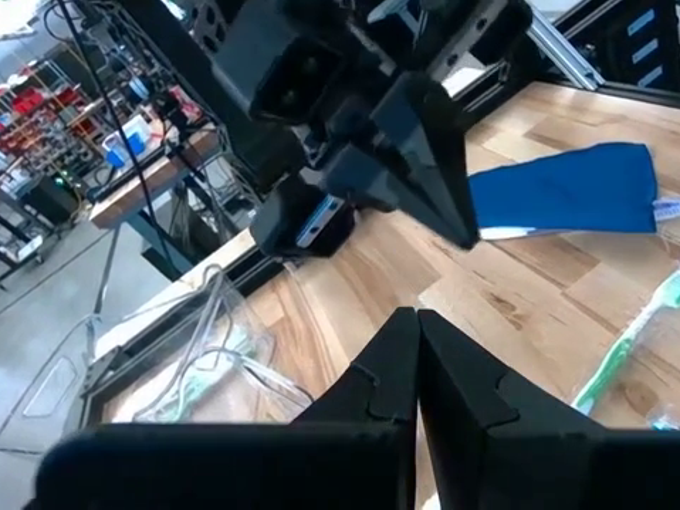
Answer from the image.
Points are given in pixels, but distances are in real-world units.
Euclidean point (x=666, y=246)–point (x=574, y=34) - 408 millimeters.
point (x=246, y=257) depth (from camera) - 672 millimeters.
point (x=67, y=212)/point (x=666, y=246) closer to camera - Point (x=666, y=246).
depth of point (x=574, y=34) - 603 millimeters.
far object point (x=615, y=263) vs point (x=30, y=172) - Point (x=30, y=172).
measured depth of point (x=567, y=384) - 303 millimeters.
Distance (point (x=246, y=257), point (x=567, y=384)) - 476 millimeters.
